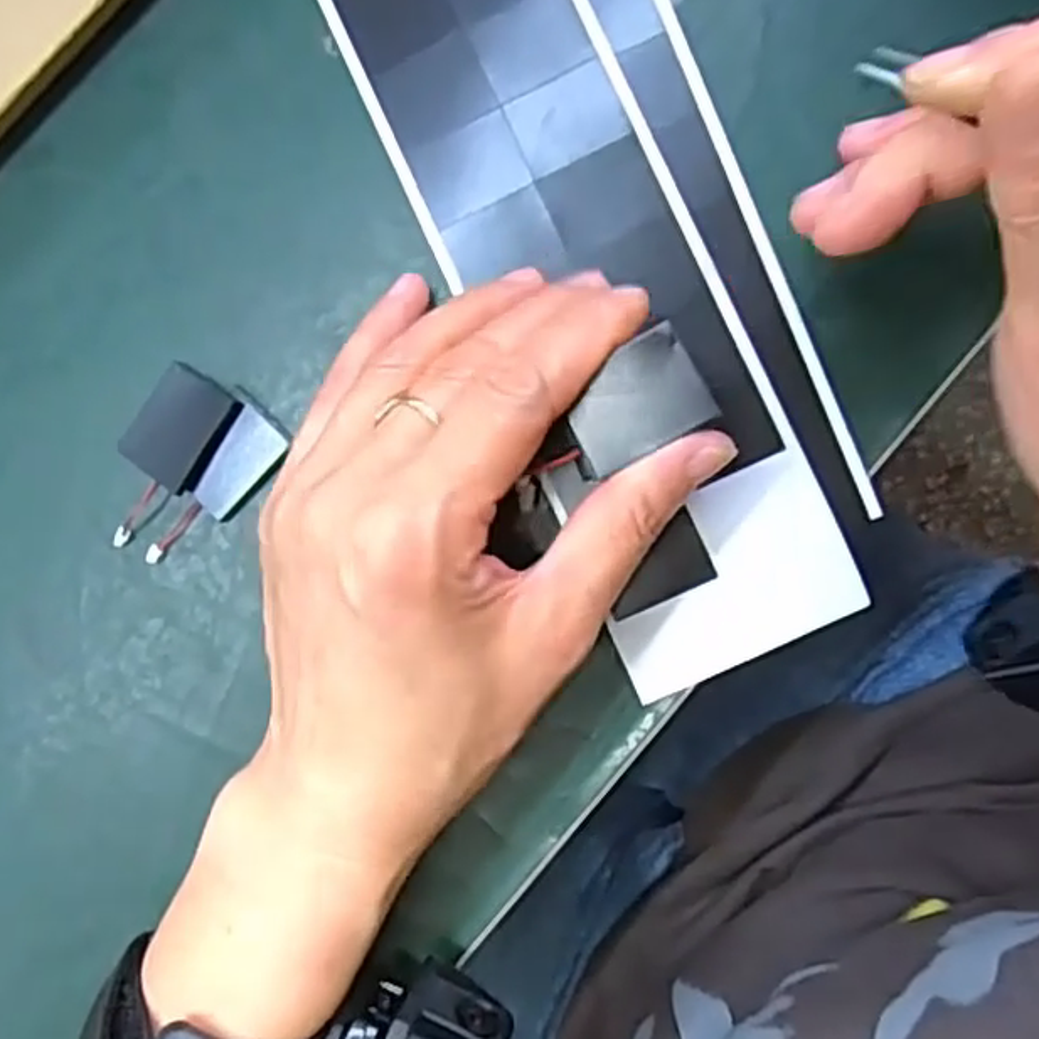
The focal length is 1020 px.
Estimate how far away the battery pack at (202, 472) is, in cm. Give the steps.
Edges: (221, 383), (115, 547)
Actual size ≈ 5.5 cm
Apparent size = √((221 − 115)² + (547 − 383)²) = 195 px
Distance = focal length × actual size / apparent size = 1020 × 5.5 / 195 = 28.8 cm
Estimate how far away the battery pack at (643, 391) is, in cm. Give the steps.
Edges: (570, 433), (696, 367)
Actual size ≈ 3.3 cm
Apparent size = √((696 − 570)² + (433 − 367)²) = 142 px
Distance = focal length × actual size / apparent size = 1020 × 3.3 / 142 = 23.7 cm
